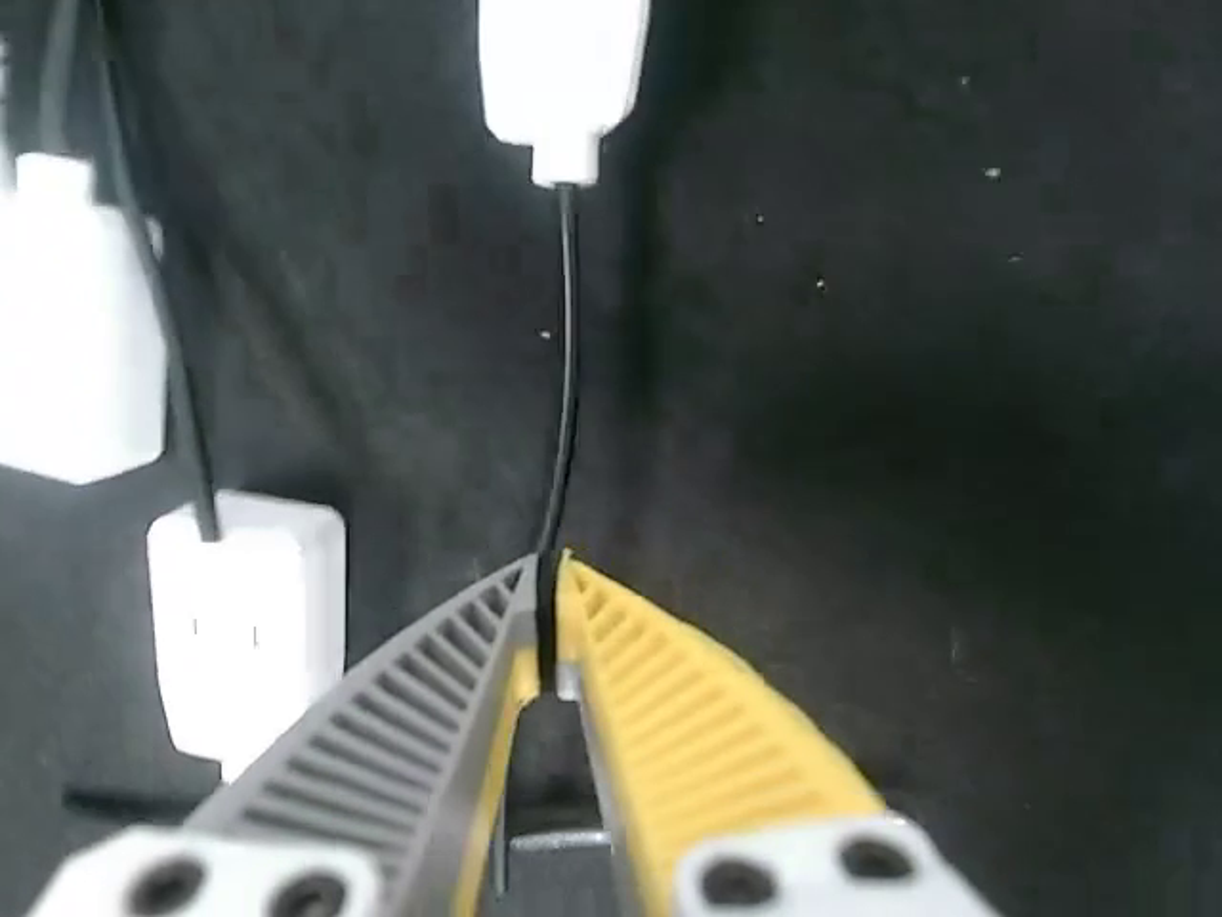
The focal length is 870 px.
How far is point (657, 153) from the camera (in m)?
0.15
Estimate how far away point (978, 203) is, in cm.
14.0
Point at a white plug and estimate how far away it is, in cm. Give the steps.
Location: (249, 606)
Opposite edges: (155, 636), (344, 636)
Apparent size = 344 - 155 = 189 px
Physical size: about 3.4 cm
Depth = focal length * physical size / apparent size = 870 * 3.4 / 189 = 15.7 cm
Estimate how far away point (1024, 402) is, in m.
0.14
